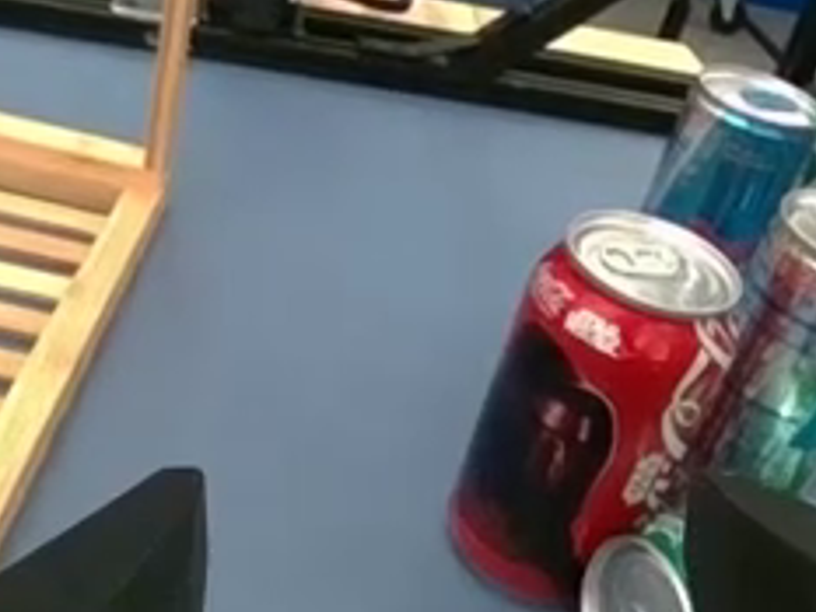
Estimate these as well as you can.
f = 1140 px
Relative to the red can at pixel (625, 330), is steering to the right a move away from or toward it?
toward
Right or left: which direction should I push the blue-tabbed can at pixel (733, 166) to widen its gap from the photo's centre line?
right
